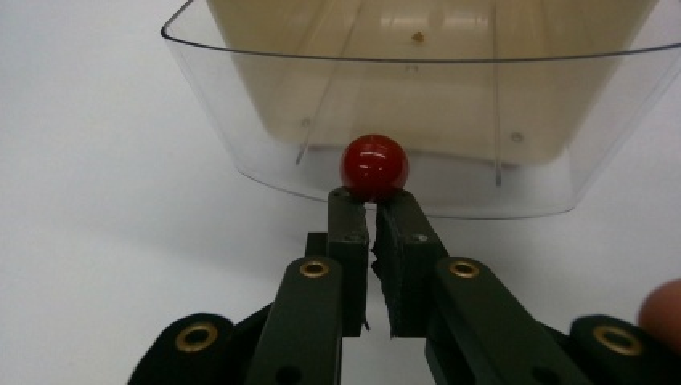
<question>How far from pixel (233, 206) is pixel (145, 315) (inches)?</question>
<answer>2.4</answer>
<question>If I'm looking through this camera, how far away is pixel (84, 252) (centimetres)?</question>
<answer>17.3</answer>
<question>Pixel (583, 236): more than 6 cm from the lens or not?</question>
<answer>Yes</answer>
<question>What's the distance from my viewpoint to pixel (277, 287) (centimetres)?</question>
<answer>14.8</answer>
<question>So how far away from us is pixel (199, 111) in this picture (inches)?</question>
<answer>8.5</answer>
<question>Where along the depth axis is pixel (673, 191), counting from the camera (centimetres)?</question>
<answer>14.3</answer>
